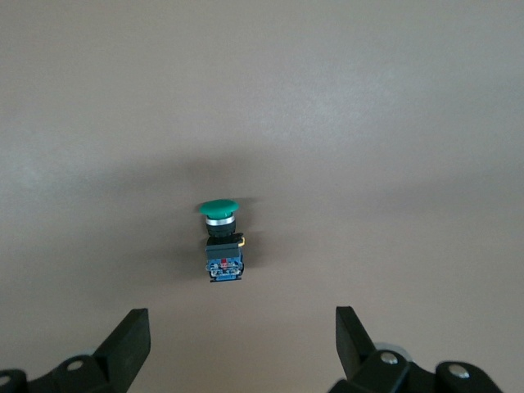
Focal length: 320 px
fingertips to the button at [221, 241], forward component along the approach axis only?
About 15.4 centimeters.
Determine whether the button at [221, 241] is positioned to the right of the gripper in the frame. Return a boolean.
False
